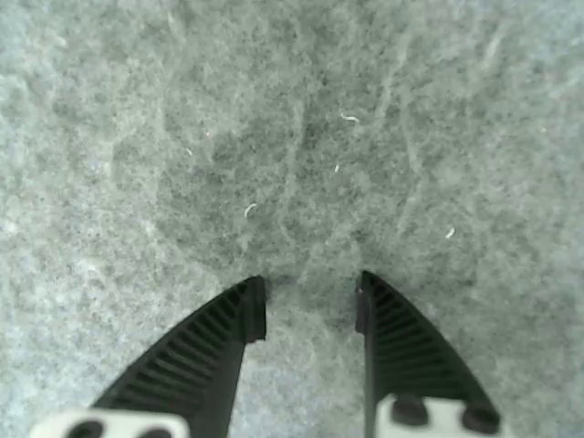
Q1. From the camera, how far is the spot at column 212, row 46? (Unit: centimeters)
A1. about 10.2 centimeters

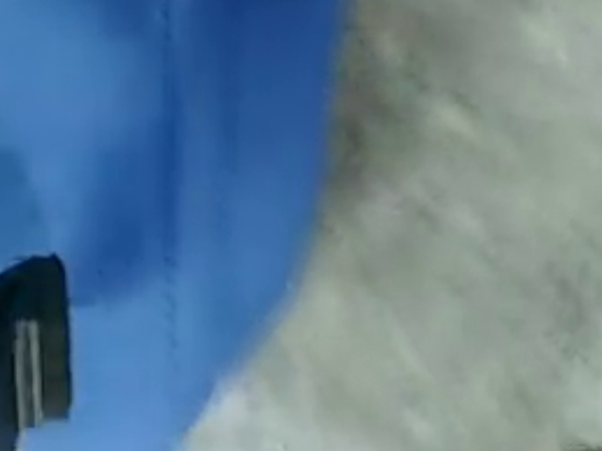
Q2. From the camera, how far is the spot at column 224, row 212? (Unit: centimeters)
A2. about 13.8 centimeters

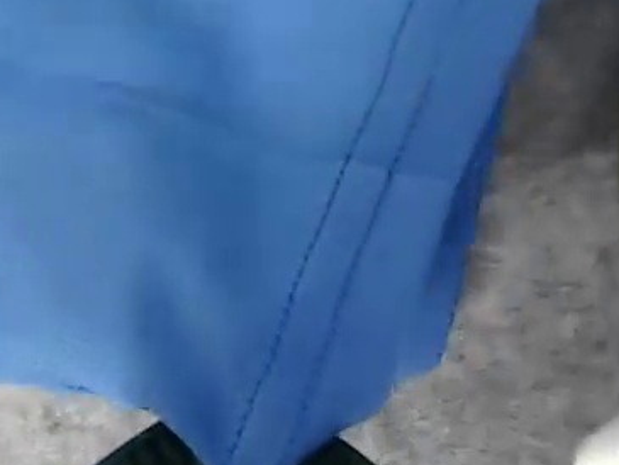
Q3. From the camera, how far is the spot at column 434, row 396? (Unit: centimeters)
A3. about 18.1 centimeters

